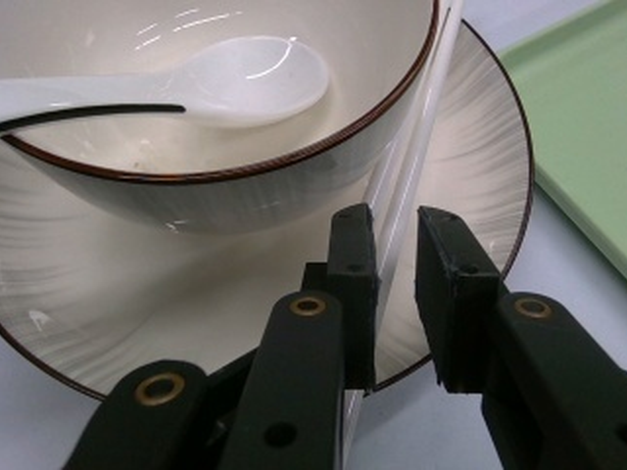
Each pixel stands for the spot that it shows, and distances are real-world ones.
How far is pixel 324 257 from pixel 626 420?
0.11 meters

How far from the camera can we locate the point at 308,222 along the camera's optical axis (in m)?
0.16

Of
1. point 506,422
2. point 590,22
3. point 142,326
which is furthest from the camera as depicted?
point 590,22

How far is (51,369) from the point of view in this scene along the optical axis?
0.11 metres

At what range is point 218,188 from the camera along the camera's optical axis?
0.09 m

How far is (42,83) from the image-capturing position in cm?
9.7

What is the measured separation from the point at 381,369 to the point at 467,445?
1.76 inches

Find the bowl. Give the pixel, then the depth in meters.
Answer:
(230, 187), 0.085 meters

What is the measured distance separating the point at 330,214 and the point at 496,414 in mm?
101

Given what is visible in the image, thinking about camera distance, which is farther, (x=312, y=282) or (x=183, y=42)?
(x=183, y=42)

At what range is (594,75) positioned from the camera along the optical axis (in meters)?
0.19

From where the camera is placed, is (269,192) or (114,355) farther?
(114,355)

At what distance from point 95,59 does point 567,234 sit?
0.572 ft

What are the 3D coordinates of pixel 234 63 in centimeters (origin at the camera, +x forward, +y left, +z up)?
(15.1, 2.7, 6.0)

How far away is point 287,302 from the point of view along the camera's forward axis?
7.2cm

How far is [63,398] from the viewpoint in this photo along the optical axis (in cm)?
13.9

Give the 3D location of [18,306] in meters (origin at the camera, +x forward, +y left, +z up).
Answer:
(0.122, 0.080, -0.019)

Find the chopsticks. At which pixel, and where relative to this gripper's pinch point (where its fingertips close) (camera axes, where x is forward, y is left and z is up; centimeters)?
(416,147), offset (2.8, -1.4, 3.1)

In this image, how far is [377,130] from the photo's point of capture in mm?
93
